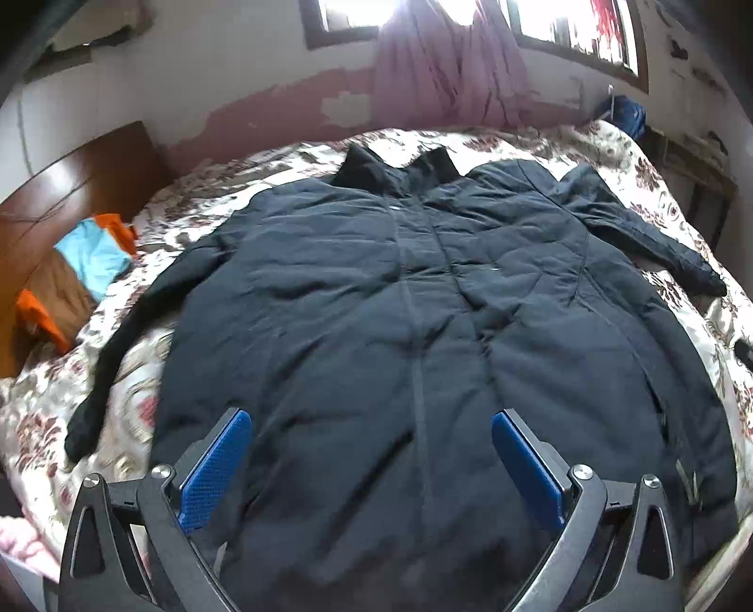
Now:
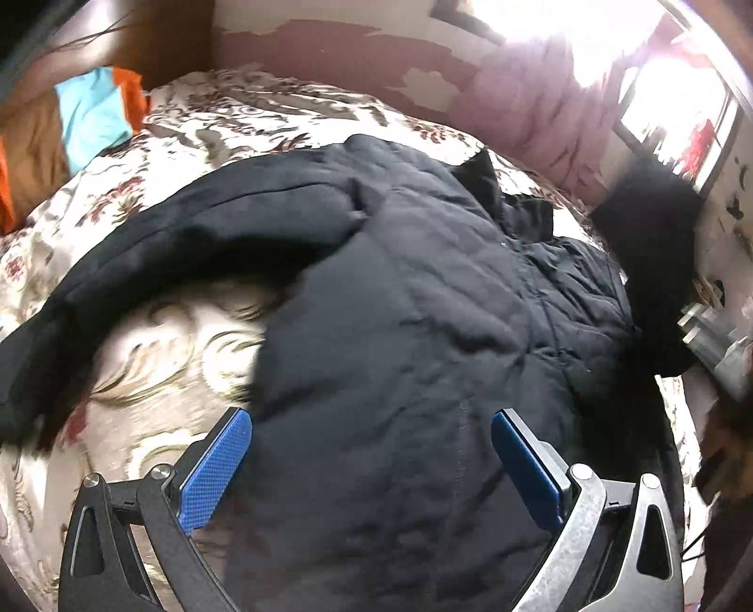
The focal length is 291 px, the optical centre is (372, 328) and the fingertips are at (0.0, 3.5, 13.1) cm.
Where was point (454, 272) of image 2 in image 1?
[297, 253]
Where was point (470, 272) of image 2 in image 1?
[318, 246]
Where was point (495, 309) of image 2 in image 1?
[340, 261]
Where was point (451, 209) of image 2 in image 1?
[316, 209]
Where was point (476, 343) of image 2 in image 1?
[302, 290]
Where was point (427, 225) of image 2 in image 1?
[277, 233]
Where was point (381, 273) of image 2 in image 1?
[229, 276]
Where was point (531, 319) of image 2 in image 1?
[400, 252]
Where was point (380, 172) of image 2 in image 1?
[254, 215]
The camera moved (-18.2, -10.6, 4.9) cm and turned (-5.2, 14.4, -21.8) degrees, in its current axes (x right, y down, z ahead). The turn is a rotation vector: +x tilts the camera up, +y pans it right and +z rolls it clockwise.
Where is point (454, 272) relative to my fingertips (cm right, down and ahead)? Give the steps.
Same point in image 1: (297, 253)
Lens distortion: small
With the camera's turn undone = (297, 253) rotated by (5.2, -14.4, 21.8) degrees = (254, 176)
Shift in x = 254 - 454 = -200 px
Pixels from centre = 254 - 372 = -118 px
Depth = (focal length · move right - pixels from centre · move ahead) / shift = (291 · (-18.2) - (-118) · 4.9) / (-200) = (-5296.2 - (-578.2)) / (-200) = -4718 / (-200) = 23.6 cm
Right of the camera ≈ 6.9 cm
Down from the camera ≈ -4.7 cm
Offset = (right, down, depth) - fingertips = (6.9, -4.7, 23.6) - (0.0, 3.5, 13.1) = (6.9, -8.2, 10.5) cm
Would closing now pinch that exact spot? no
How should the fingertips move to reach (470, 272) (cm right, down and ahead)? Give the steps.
Same point in image 1: (318, 246)
Lens distortion: small
With the camera's turn undone = (318, 246) rotated by (5.2, -14.4, 21.8) degrees = (280, 180)
Shift in x = 280 - 470 = -190 px
Pixels from centre = 280 - 372 = -92 px
Depth = (focal length · move right - pixels from centre · move ahead) / shift = (291 · (-18.2) - (-92) · 4.9) / (-190) = (-5296.2 - (-450.8)) / (-190) = -4845.4 / (-190) = 25.5 cm
Right of the camera ≈ 9.0 cm
Down from the camera ≈ -5.2 cm
Offset = (right, down, depth) - fingertips = (9.0, -5.2, 25.5) - (0.0, 3.5, 13.1) = (9.0, -8.7, 12.4) cm
Would closing now pinch that exact spot? no
